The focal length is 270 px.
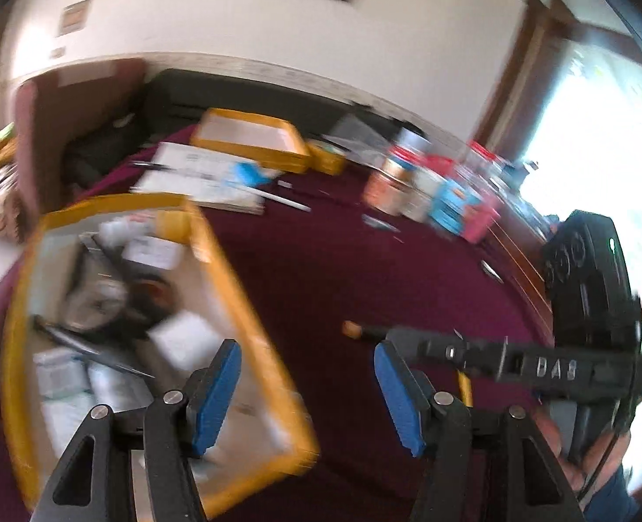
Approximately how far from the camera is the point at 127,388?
4.64 inches

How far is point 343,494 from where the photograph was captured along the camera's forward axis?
0.462 feet

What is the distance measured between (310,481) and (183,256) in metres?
0.242

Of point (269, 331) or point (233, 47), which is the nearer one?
point (269, 331)

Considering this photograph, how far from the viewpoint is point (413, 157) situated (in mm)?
480

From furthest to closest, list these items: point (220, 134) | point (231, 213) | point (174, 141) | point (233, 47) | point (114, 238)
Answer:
point (233, 47) → point (220, 134) → point (174, 141) → point (231, 213) → point (114, 238)

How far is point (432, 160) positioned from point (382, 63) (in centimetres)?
76.0

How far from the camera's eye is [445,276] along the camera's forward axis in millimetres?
443

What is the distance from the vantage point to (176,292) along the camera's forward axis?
212 millimetres

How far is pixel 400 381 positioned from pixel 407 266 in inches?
13.76

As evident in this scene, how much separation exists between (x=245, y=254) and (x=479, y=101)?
6.843ft

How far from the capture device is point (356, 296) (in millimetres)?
318

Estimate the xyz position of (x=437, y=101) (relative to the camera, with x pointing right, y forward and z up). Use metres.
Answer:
(0.821, 1.508, 1.119)

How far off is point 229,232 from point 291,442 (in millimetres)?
261

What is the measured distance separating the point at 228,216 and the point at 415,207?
39.9 centimetres

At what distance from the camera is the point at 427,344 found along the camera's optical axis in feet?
0.397

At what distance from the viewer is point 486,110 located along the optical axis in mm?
1318

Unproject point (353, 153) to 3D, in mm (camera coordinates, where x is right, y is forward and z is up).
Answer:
(174, 1341, 569)

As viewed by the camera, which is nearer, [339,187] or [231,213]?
[231,213]

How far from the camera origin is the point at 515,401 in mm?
266

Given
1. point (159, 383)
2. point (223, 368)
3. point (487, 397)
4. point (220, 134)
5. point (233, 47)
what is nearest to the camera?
point (223, 368)

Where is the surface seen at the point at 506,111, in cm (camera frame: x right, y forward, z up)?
(120.9, 122.7, 98.0)

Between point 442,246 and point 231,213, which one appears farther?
point 442,246
